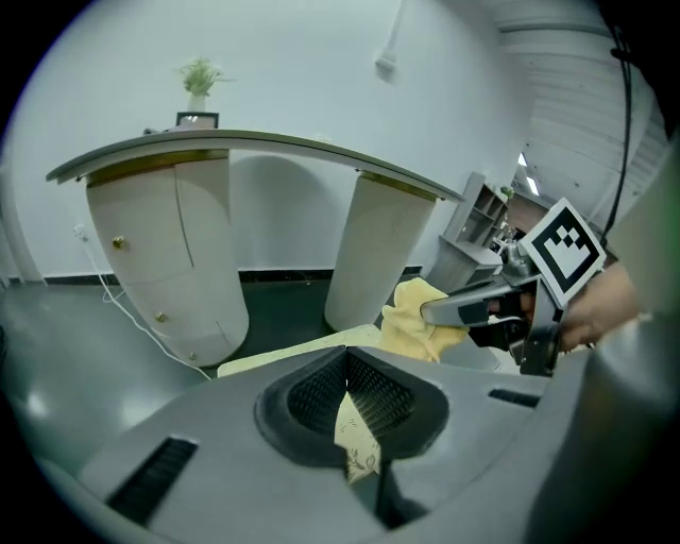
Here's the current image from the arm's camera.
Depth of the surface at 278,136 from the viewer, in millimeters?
184 millimeters
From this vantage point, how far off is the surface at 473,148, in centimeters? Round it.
83 centimeters
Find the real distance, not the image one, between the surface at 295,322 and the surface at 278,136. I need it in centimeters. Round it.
80 centimeters
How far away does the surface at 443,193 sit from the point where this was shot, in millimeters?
347 millimeters
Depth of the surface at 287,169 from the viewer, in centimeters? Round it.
65 centimeters
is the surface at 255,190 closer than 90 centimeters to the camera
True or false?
True
